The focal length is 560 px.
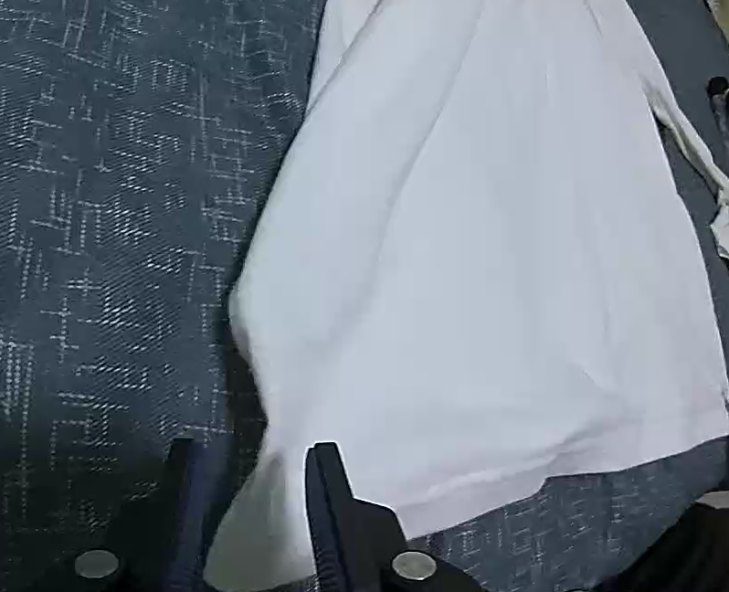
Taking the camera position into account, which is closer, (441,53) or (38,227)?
(38,227)

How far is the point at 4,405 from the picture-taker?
4.71 inches

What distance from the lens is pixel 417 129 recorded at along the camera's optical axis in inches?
9.66

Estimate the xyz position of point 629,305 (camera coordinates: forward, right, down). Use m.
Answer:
(0.346, 0.178, 0.005)

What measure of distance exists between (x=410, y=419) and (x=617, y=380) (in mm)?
175

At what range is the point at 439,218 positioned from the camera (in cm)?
24.4

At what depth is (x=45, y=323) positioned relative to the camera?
0.132 metres

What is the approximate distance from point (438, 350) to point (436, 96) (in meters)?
0.126

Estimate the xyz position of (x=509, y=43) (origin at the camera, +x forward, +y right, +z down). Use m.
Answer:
(0.346, 0.104, -0.168)

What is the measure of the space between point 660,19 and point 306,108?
0.811 m

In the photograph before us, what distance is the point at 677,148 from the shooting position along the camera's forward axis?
583 millimetres

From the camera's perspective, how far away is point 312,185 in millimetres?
198

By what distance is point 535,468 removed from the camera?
0.235 m

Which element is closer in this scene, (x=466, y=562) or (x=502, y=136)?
(x=466, y=562)

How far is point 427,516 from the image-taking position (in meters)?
0.192

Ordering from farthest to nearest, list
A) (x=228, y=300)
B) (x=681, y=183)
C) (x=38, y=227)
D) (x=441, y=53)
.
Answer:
(x=681, y=183)
(x=441, y=53)
(x=228, y=300)
(x=38, y=227)

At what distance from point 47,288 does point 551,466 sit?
0.723 feet

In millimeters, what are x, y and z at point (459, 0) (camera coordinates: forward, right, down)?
(310, 66, -179)

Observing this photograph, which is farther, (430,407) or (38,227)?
(430,407)

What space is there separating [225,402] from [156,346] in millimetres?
27

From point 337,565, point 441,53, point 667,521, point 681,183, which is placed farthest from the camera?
point 681,183

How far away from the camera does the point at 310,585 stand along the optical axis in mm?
160
